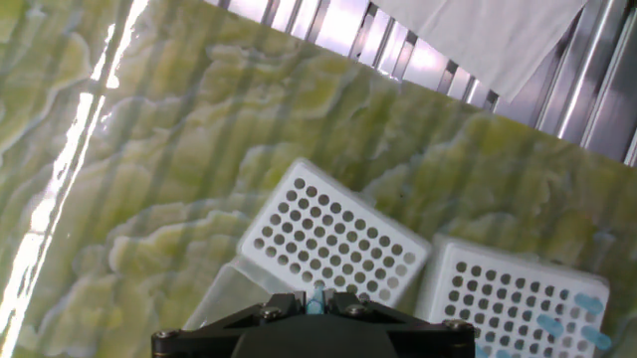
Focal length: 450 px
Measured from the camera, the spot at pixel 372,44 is 14.7 inches away.
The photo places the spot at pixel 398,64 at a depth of 14.7 inches.
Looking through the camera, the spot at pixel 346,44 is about 14.7 inches away.
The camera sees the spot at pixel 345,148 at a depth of 14.6 inches.
